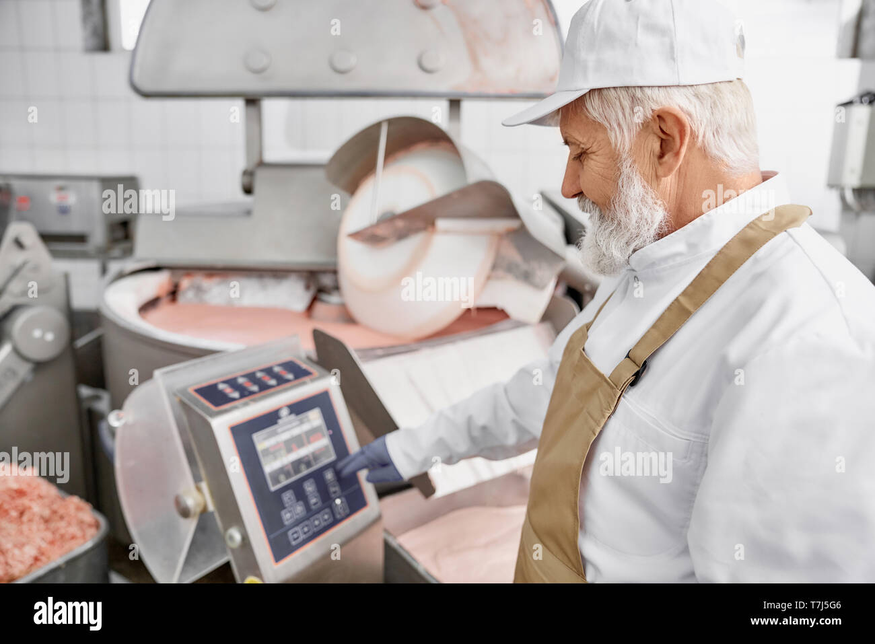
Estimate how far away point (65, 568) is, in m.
1.37
